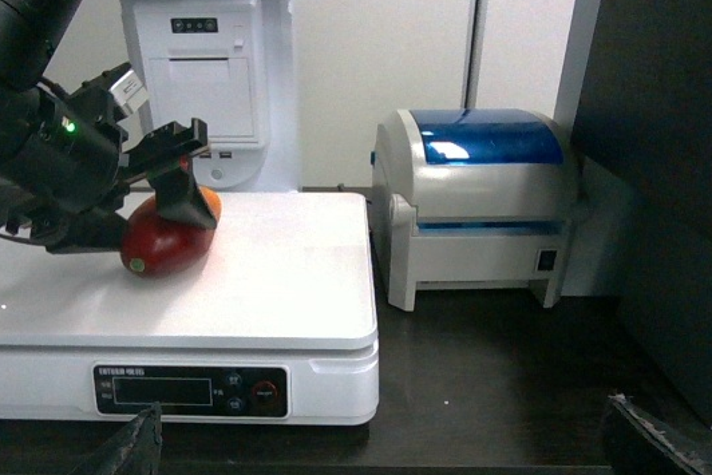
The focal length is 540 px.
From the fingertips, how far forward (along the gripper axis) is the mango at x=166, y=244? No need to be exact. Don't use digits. Twenty-five centimetres
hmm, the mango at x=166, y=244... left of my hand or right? Left
